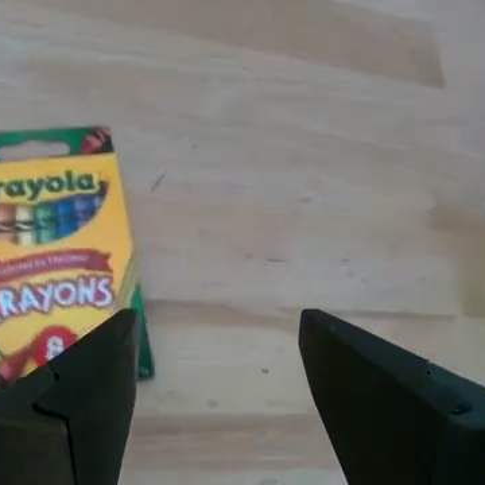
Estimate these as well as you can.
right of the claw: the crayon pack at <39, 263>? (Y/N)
N
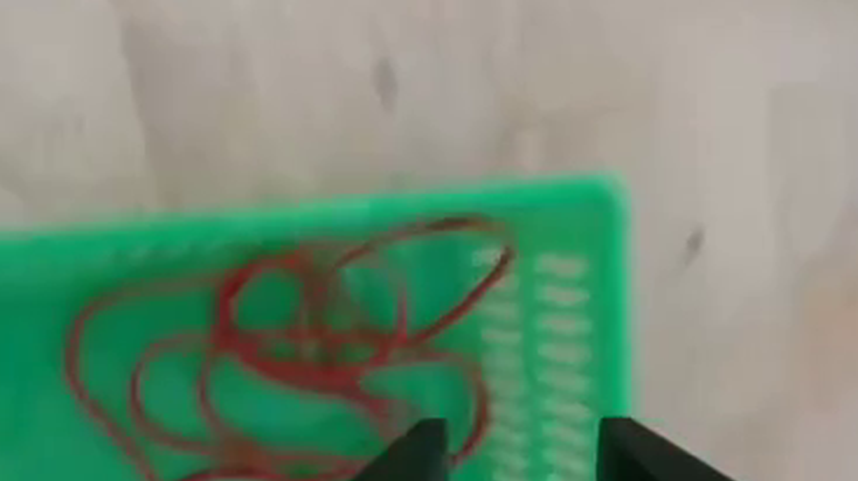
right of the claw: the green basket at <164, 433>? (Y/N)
N
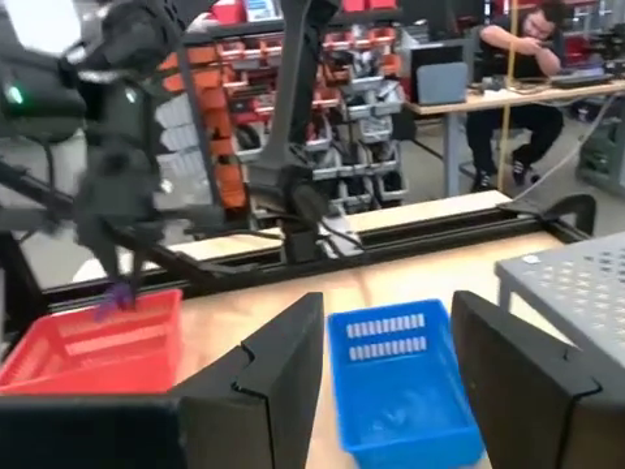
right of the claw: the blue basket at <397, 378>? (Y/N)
Y
